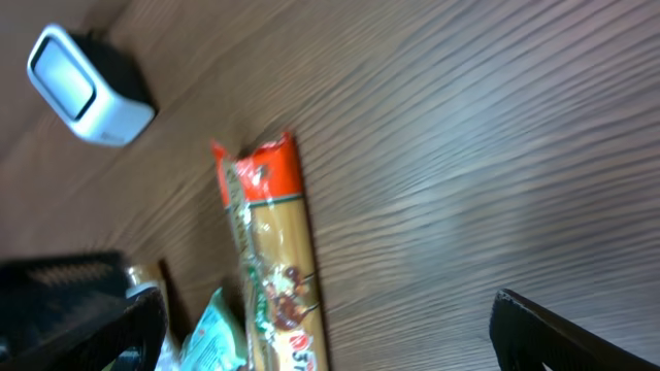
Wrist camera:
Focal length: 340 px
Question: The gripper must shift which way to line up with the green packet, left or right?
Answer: My answer: left.

